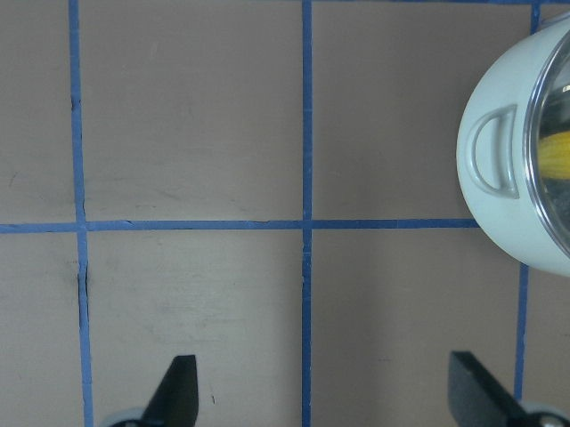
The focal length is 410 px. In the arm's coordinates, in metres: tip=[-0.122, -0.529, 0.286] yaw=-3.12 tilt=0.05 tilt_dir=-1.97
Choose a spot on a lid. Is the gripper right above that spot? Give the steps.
Lid: at (555, 122)
Going straight down, the gripper lands at: (294, 252)
Gap right in the image ~ 0.247 m
Gap up in the image ~ 0.128 m
Image right, in the arm's axes = (cos(yaw), sin(yaw)) = (cos(-3.12), sin(-3.12)) = (-1.000, -0.022)
Image up, in the arm's axes = (-sin(yaw), cos(yaw)) = (0.022, -1.000)
Move = gap right * image right + gap up * image up = 0.247 * (-1.000, -0.022) + 0.128 * (0.022, -1.000) = (-0.244, -0.133) m
New position = tip + move = (-0.122, -0.529) + (-0.244, -0.133) = (-0.366, -0.662) m
Distance to move = sqrt((-0.244)**2 + (-0.133)**2) = 0.278 m
Lined up (within 0.02 m)? 0.278 >= 0.02, so no
